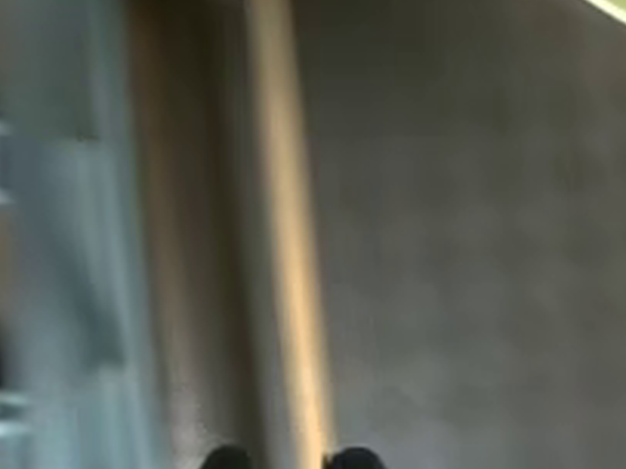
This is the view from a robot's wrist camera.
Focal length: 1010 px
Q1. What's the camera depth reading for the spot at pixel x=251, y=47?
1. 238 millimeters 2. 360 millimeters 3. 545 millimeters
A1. 1

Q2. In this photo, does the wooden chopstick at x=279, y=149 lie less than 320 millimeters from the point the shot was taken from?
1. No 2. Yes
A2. 2

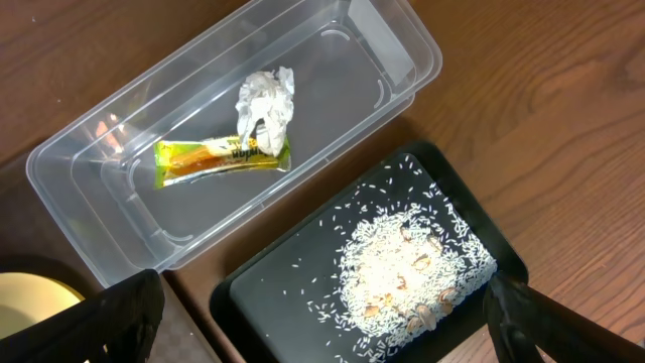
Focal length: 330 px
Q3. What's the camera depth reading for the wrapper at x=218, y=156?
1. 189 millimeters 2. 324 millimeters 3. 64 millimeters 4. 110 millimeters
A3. 2

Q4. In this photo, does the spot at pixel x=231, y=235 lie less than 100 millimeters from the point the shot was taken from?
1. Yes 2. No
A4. 2

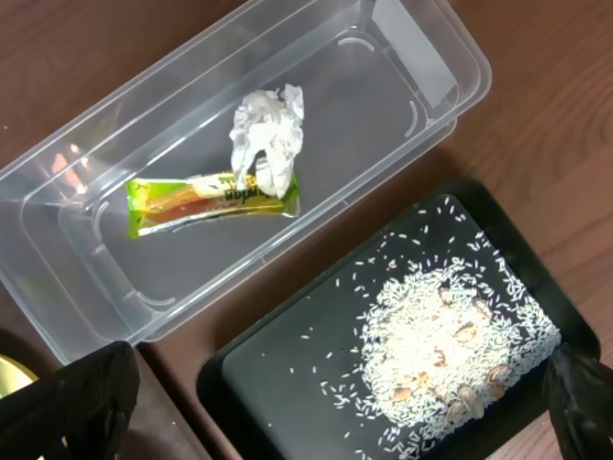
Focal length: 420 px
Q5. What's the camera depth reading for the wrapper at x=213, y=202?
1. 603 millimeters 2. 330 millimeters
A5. 2

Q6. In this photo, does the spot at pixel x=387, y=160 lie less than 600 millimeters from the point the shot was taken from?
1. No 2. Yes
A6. 2

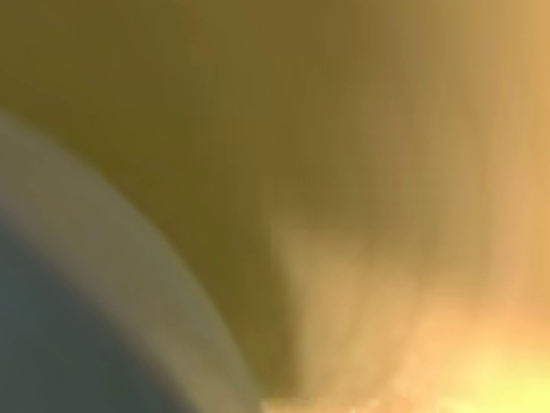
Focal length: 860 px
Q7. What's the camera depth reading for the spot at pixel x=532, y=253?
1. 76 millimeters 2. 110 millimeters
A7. 2

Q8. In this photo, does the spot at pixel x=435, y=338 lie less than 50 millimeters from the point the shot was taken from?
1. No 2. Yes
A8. 1

